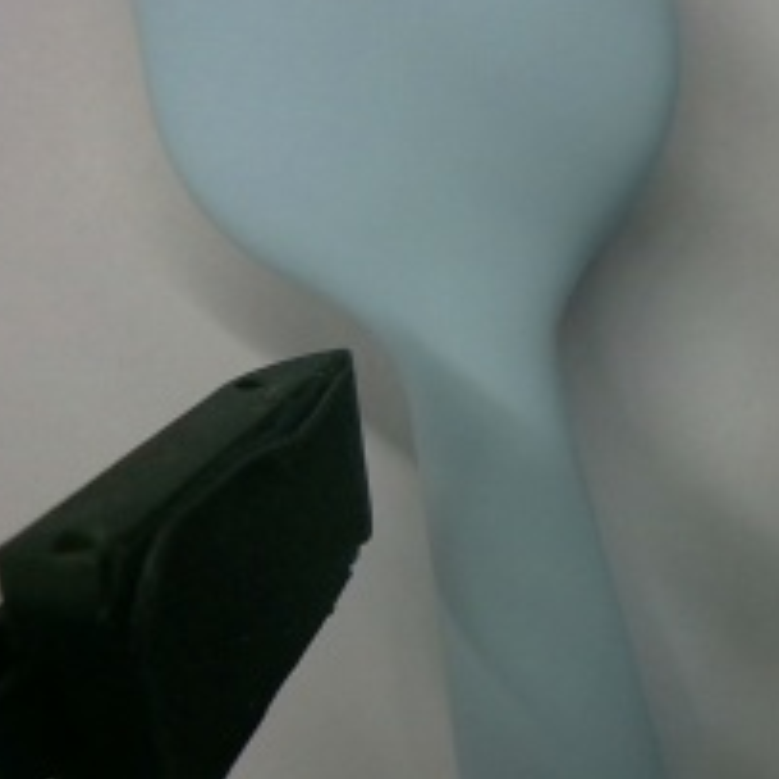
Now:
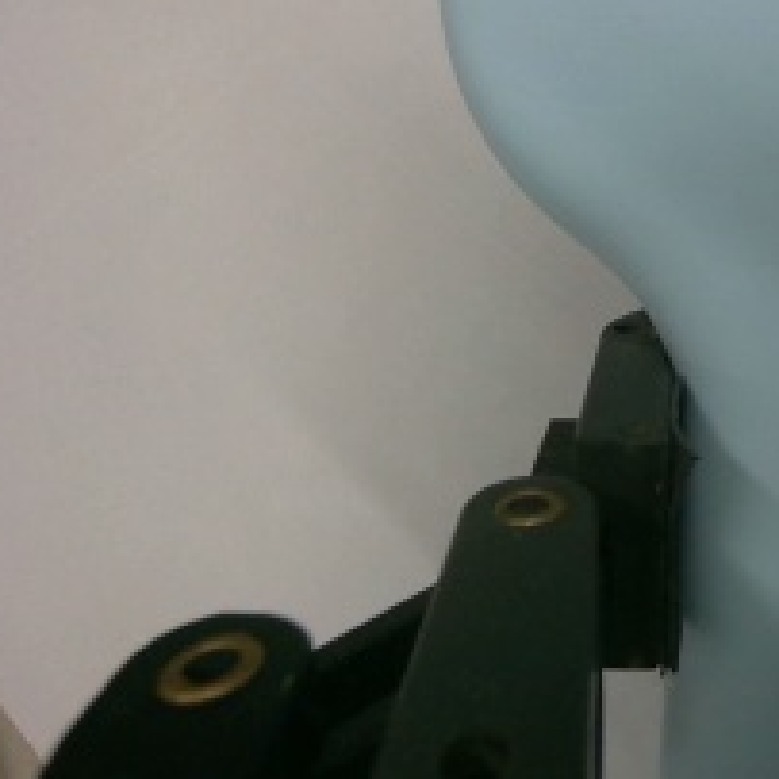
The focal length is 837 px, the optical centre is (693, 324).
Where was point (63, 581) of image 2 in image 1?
out of view
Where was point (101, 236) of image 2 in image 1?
out of view
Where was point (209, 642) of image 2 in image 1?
on the gripper
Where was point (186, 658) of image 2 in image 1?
on the gripper
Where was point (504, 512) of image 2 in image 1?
on the gripper
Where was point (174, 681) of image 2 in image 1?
on the gripper
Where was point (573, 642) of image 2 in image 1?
on the gripper
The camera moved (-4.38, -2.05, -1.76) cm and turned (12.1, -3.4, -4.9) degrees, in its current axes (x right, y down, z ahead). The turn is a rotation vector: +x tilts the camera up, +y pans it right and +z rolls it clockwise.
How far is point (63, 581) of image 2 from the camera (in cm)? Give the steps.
Match in image 1: out of view, so can't triangulate
Estimated depth ≈ 15.1 cm
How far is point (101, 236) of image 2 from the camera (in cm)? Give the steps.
Match in image 1: out of view, so can't triangulate
Estimated depth ≈ 17.6 cm
